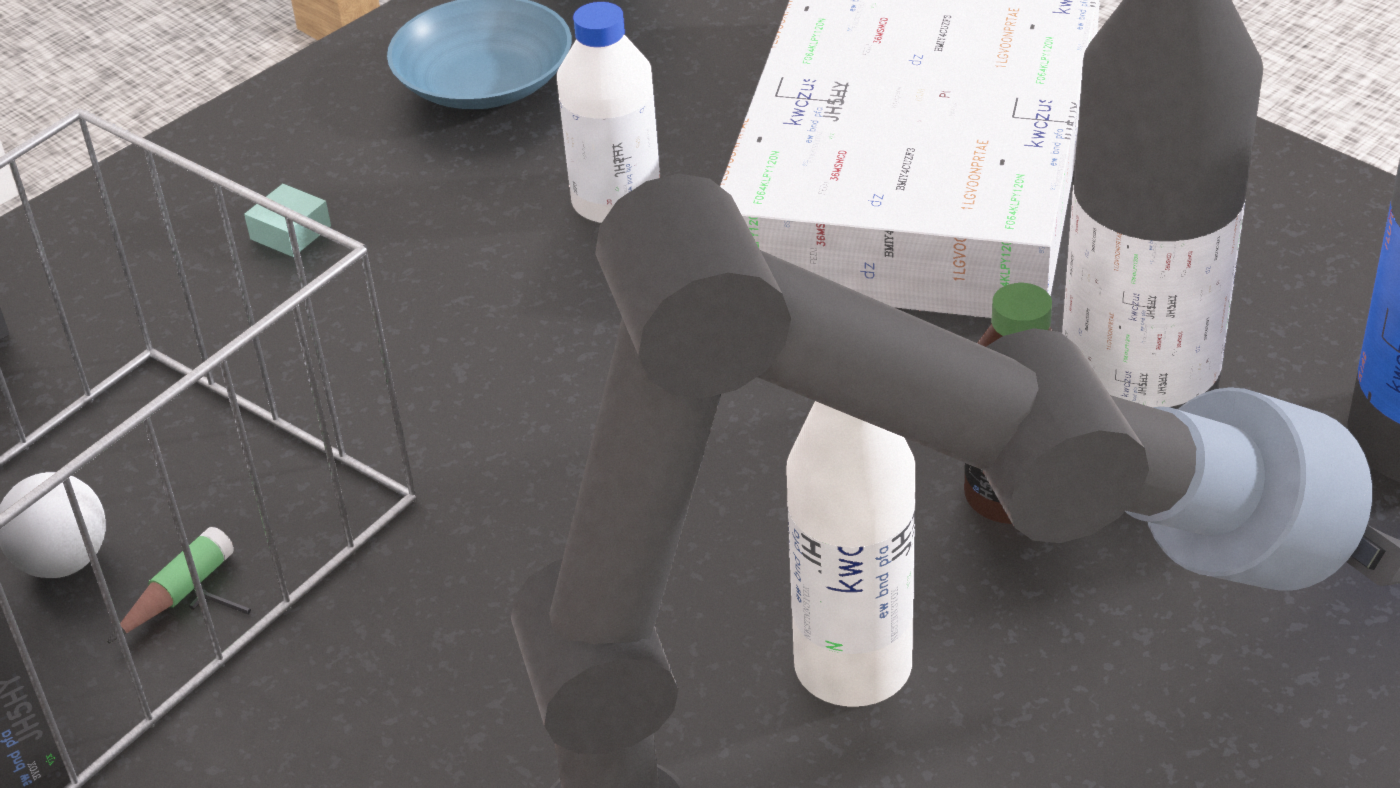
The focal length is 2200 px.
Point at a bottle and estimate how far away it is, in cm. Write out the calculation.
Pixel: (851, 557)
Edge pixels: (790, 554), (913, 554)
Apparent span = 913 - 790 = 123 px
True span ≈ 5.8 cm
Distance = focal length · true span / apparent span = 2200 · 5.8 / 123 = 103.7 cm
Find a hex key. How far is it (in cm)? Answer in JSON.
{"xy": [220, 601], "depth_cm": 116.9}
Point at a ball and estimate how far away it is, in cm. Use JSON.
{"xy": [51, 529], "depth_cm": 115.5}
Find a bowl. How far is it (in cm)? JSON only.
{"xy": [479, 52], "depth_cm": 154.5}
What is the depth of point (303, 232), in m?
1.390
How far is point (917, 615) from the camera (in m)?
1.138
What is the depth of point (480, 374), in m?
1.297
